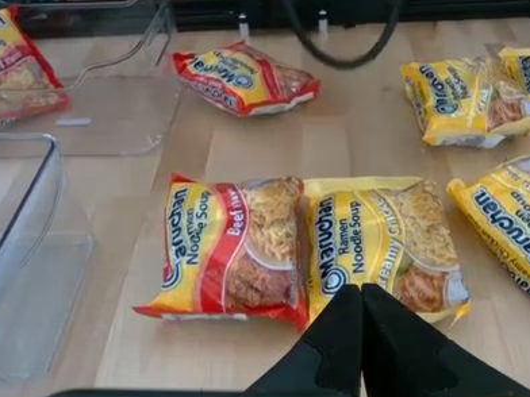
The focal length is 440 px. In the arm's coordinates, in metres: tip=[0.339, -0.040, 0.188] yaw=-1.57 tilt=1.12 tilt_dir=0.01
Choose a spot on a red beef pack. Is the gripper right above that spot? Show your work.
Red beef pack: pixel (223, 247)
Going straight down, the gripper lands: below the image
Gap right in the image ≈ -0.076 m
Gap up in the image ≈ 0.137 m
Image right, in the arm's axes = (cos(yaw), sin(yaw)) = (cos(-1.57), sin(-1.57)) = (0.001, -1.000)
Image up, in the arm's axes = (-sin(yaw), cos(yaw)) = (1.000, 0.001)
Move = gap right × image right + gap up × image up = -0.076 × (0.001, -1.000) + 0.137 × (1.000, 0.001) = (0.137, 0.076) m
Target = tip + move = (0.339, -0.040) + (0.137, 0.076) = (0.476, 0.036) m
Distance to move = √(0.137² + 0.076²) = 0.157 m
Lined up (within 0.02 m)? 0.157 ≥ 0.02, so no
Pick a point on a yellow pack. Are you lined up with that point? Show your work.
Yellow pack: pixel (380, 241)
Going straight down, the gripper lands: below the image
Gap right in the image ≈ 0.033 m
Gap up in the image ≈ 0.146 m
Image right, in the arm's axes = (cos(yaw), sin(yaw)) = (cos(-1.57), sin(-1.57)) = (0.001, -1.000)
Image up, in the arm's axes = (-sin(yaw), cos(yaw)) = (1.000, 0.001)
Move = gap right × image right + gap up × image up = 0.033 × (0.001, -1.000) + 0.146 × (1.000, 0.001) = (0.146, -0.033) m
Target = tip + move = (0.339, -0.040) + (0.146, -0.033) = (0.485, -0.073) m
Distance to move = √(0.146² + (-0.033)²) = 0.150 m
Lined up (within 0.02 m)? 0.150 ≥ 0.02, so no
